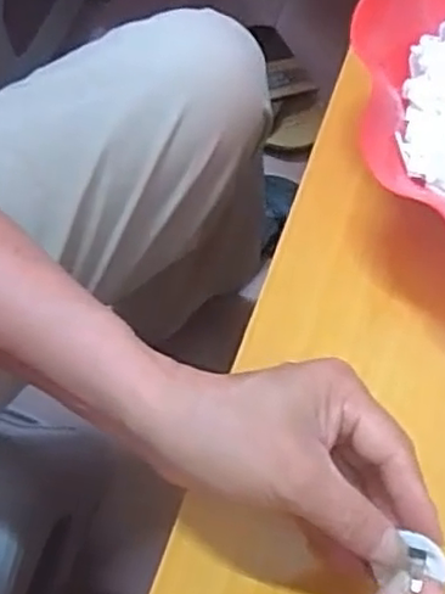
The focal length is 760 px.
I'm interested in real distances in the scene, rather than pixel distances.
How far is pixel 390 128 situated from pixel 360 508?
193 millimetres

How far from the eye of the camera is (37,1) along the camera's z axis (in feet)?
3.62

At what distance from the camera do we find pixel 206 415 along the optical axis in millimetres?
341

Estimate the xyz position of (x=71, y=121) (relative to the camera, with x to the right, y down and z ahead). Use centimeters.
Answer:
(-9.3, -10.8, 45.5)

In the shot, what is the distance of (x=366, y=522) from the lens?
1.127 feet

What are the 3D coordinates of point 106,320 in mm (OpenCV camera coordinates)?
(-55, 11, 361)

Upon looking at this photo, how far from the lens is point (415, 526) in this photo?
356mm

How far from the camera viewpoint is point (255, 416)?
0.34m

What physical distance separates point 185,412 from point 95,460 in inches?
17.21

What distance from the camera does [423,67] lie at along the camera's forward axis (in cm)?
43.2

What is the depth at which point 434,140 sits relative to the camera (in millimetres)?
417

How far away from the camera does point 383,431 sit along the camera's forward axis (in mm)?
354

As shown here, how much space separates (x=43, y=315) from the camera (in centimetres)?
36.0

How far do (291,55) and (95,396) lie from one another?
0.71 m

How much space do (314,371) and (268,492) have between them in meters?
0.06

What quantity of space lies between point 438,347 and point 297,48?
63.2cm

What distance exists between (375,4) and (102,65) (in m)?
0.17

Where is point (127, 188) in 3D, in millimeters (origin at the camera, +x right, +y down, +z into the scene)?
(-58, -67, 457)
